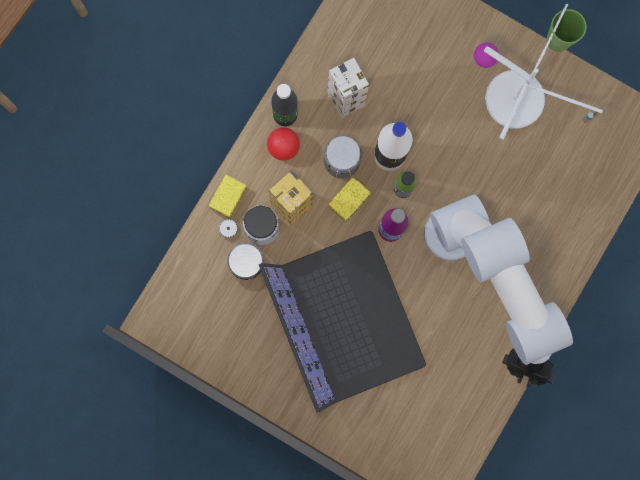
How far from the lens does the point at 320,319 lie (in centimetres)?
277.1

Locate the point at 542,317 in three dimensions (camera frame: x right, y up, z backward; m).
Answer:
(0.454, -0.158, -2.404)

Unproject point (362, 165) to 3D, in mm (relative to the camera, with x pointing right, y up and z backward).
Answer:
(102, 179, -2829)

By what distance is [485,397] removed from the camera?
2.765 metres

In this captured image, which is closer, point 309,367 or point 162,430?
point 309,367

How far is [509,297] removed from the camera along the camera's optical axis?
238.1cm

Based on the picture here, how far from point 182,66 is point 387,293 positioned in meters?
1.315

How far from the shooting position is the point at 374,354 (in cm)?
276.1

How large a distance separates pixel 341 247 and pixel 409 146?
0.312 m

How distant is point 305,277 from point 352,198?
0.712 feet

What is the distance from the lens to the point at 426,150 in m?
2.835

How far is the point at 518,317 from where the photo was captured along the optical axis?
2.401 meters

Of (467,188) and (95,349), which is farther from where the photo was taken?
(95,349)

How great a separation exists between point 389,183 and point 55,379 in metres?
1.376

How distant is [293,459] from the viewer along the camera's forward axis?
3.592m

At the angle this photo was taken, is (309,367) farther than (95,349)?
No

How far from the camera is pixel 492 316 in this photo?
2.789 meters
